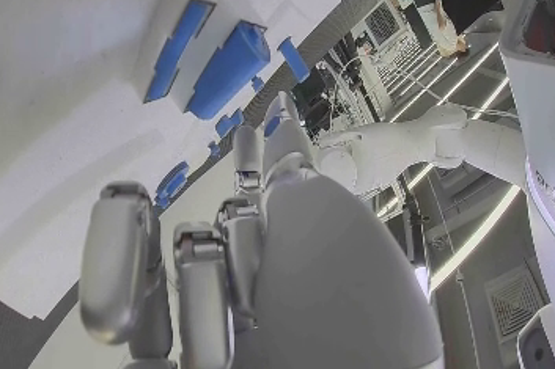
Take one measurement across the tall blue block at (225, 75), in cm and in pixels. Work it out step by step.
Physical size ≈ 6.4 cm
Endpoints: (195, 113), (261, 32)
Apparent size = √((261 - 195)² + (113 - 32)²) = 104 px
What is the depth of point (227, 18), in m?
0.09
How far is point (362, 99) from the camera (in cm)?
79.2
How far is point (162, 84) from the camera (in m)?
0.10
